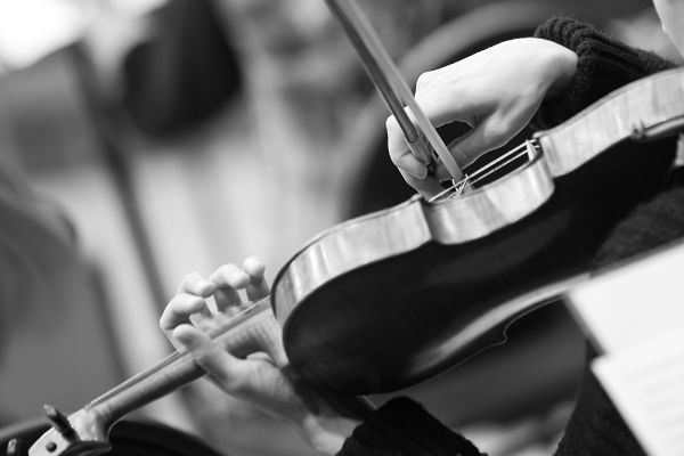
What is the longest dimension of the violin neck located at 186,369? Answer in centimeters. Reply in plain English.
End to end, the violin neck located at 186,369 spans about 13.2 cm.
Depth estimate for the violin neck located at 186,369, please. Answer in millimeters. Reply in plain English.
The violin neck located at 186,369 appears at a camera distance of 845 mm.
